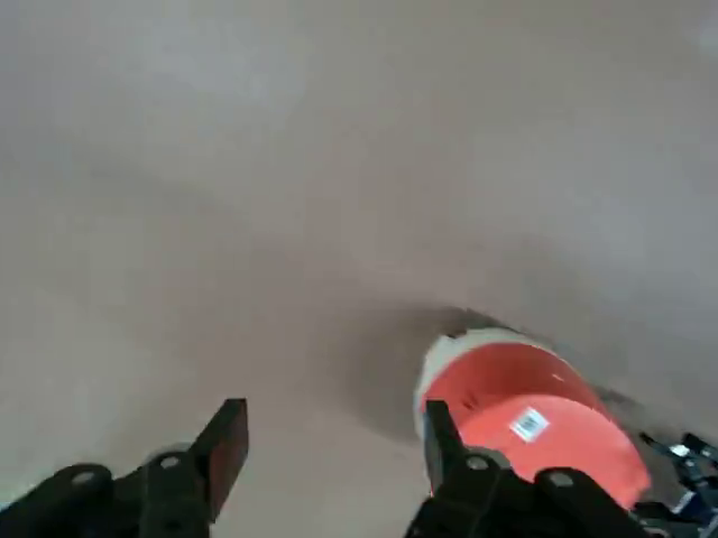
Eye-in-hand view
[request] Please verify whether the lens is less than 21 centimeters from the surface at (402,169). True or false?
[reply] False
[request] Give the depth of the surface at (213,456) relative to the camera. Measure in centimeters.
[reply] 11.5 centimeters.
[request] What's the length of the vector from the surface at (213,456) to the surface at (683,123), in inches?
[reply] Somewhere around 22.4 inches.
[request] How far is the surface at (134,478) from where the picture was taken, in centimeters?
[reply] It's about 10.7 centimeters away.
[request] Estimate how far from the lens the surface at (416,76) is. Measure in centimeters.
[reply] Depth: 46.6 centimeters.
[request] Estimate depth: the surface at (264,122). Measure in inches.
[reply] 19.1 inches.
